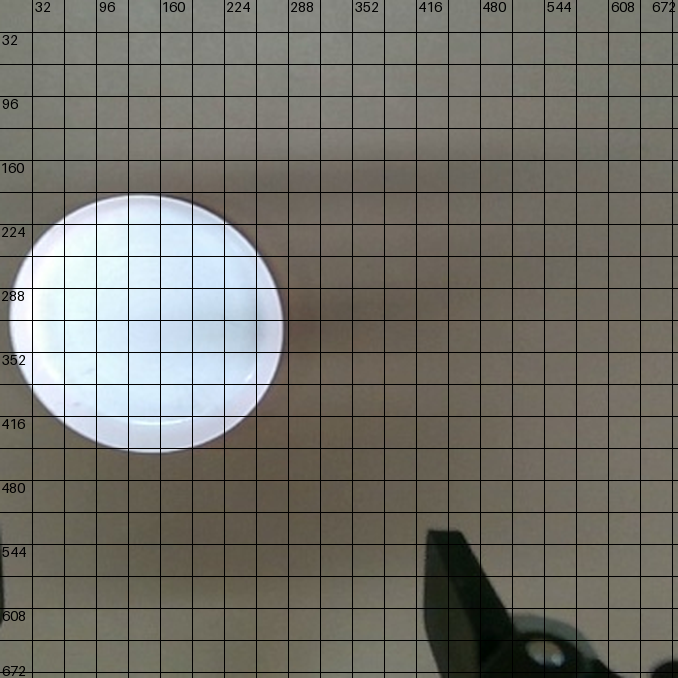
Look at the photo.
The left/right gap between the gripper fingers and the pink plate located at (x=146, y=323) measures 7.1 cm to the left.
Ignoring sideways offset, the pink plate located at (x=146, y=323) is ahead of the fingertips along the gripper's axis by 34.6 cm.
